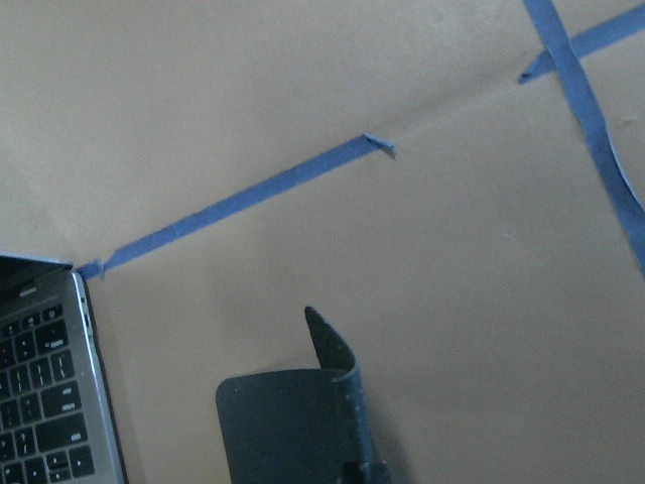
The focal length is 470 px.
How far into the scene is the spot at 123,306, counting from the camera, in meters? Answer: 0.28 m
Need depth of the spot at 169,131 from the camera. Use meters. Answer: 0.27 m
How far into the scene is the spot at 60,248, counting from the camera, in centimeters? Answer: 30 cm
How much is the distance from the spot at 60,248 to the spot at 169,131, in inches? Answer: 4 in
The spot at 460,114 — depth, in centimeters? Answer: 21 cm
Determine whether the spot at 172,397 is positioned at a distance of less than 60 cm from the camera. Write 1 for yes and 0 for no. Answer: 1
